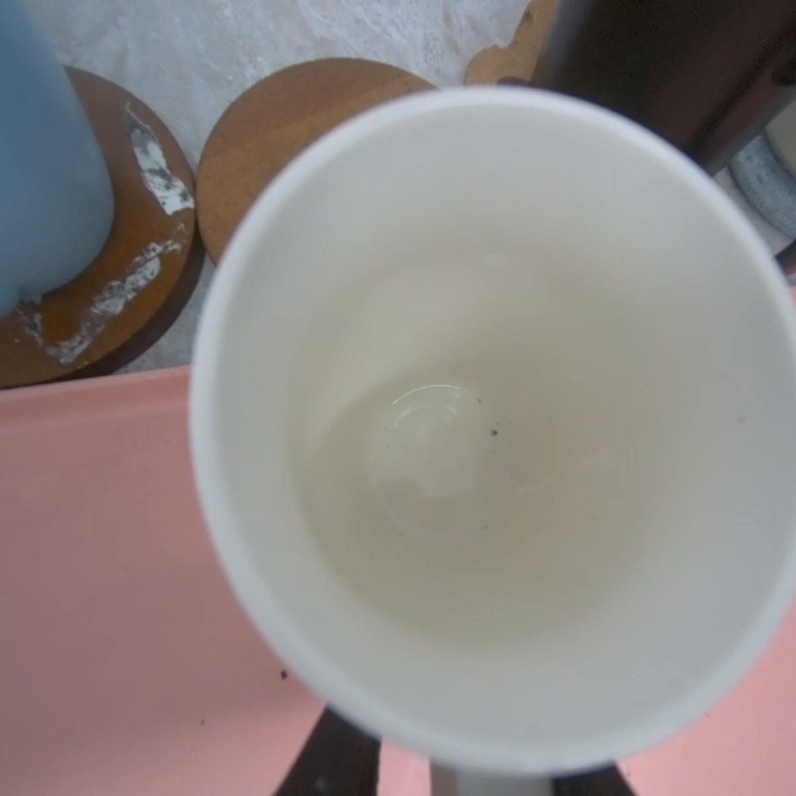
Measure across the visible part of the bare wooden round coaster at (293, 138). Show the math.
Real size ≈ 8.6 cm
Opposite edges: (195, 204), (375, 61)
Size in pixels = √((375 - 195)² + (204 - 61)²) = 230 px
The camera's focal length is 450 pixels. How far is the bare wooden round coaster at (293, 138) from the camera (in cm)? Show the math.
Distance from the camera = focal length · real size / size in pixels = 450 · 8.6 / 230 = 16.8 cm
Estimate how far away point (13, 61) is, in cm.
9.8
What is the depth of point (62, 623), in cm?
13.3
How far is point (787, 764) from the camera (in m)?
0.153
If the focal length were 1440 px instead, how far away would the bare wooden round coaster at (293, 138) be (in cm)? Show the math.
Distance from the camera = focal length · real size / size in pixels = 1440 · 8.6 / 230 = 53.8 cm
